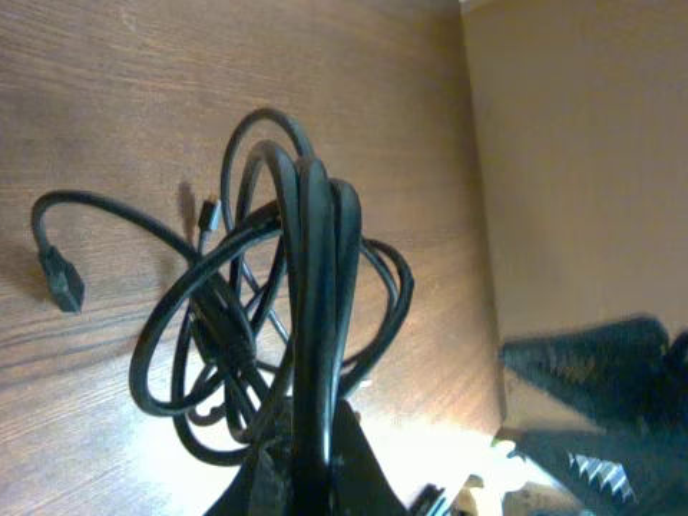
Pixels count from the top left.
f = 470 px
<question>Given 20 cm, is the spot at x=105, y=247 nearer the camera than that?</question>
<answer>no</answer>
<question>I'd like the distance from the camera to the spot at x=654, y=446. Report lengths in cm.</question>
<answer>18.4 cm</answer>
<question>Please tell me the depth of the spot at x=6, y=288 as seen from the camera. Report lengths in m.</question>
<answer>0.243 m</answer>
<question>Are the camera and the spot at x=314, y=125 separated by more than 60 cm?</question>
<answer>no</answer>
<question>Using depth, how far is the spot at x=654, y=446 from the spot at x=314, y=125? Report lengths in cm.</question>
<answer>39.2 cm</answer>
